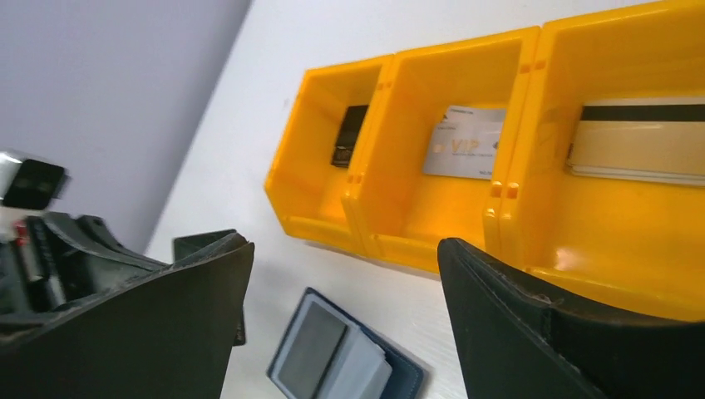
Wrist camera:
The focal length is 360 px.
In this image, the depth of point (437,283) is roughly 30.6 cm.
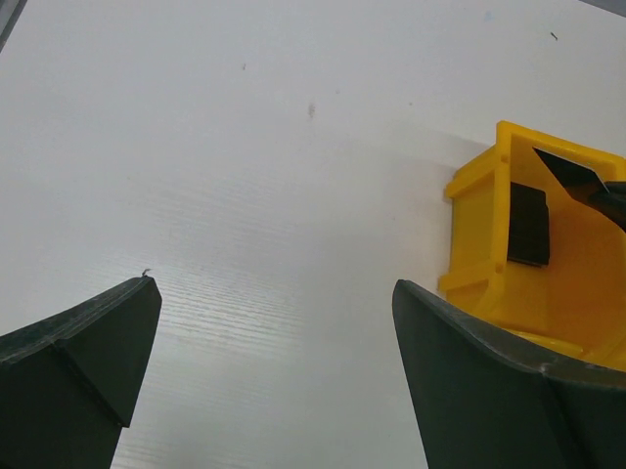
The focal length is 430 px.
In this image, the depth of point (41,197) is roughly 30.9 cm.
